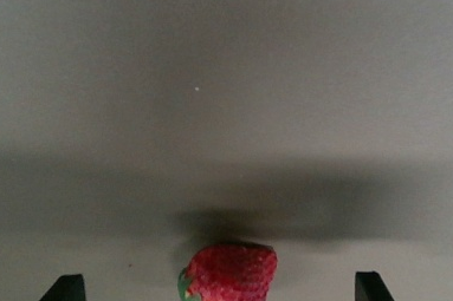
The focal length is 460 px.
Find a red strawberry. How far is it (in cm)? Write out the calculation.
Location: (222, 286)
Endpoints: (179, 288), (267, 288)
Apparent span = 267 - 179 = 88 px
Real span ≈ 3.4 cm
Distance = focal length × real span / apparent span = 460 × 3.4 / 88 = 17.8 cm
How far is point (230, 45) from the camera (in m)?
0.139
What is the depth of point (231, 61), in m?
0.142
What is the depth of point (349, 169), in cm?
16.2
